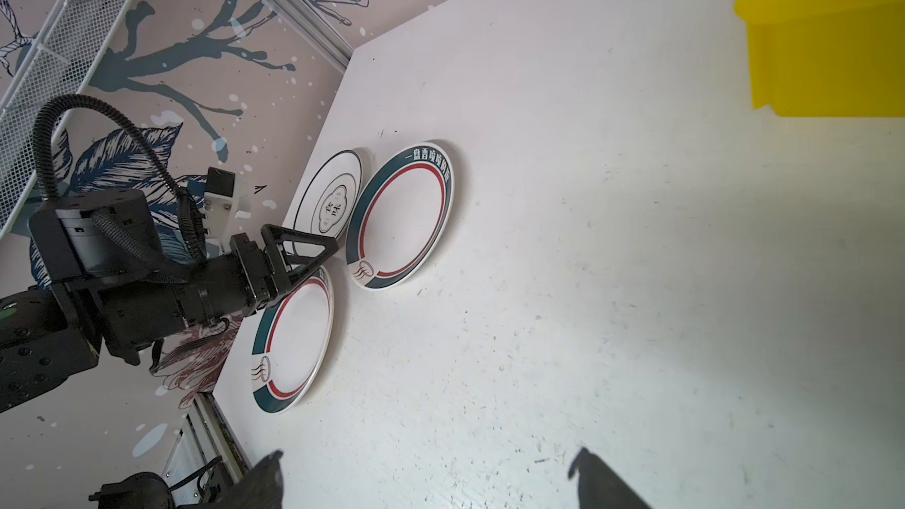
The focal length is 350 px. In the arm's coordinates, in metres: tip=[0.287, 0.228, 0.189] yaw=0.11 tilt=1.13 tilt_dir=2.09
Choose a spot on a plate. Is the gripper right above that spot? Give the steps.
Plate: pixel (399, 215)
Spot straight below the gripper: (614, 474)
Gap right in the picture ≈ -0.183 m
Gap up in the picture ≈ 0.272 m
Picture right, in the arm's axes = (cos(yaw), sin(yaw)) = (cos(0.11), sin(0.11)) = (0.994, 0.110)
Picture up, in the arm's axes = (-sin(yaw), cos(yaw)) = (-0.110, 0.994)
Move = gap right × picture right + gap up × picture up = -0.183 × (0.994, 0.110) + 0.272 × (-0.110, 0.994) = (-0.212, 0.250) m
Goal = tip + move = (0.287, 0.228) + (-0.212, 0.250) = (0.075, 0.478) m
Distance to move = √((-0.212)² + 0.250²) = 0.328 m
Lined up (within 0.02 m)? 0.328 ≥ 0.02, so no
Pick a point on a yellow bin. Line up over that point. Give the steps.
Yellow bin: pixel (835, 24)
Spot straight below the gripper: (614, 474)
Gap right in the picture ≈ 0.152 m
Gap up in the picture ≈ 0.159 m
Picture right, in the arm's axes = (cos(yaw), sin(yaw)) = (cos(0.11), sin(0.11)) = (0.994, 0.110)
Picture up, in the arm's axes = (-sin(yaw), cos(yaw)) = (-0.110, 0.994)
Move = gap right × picture right + gap up × picture up = 0.152 × (0.994, 0.110) + 0.159 × (-0.110, 0.994) = (0.134, 0.175) m
Goal = tip + move = (0.287, 0.228) + (0.134, 0.175) = (0.421, 0.403) m
Distance to move = √(0.134² + 0.175²) = 0.220 m
Lined up before the move (within 0.02 m)? 0.220 ≥ 0.02, so no
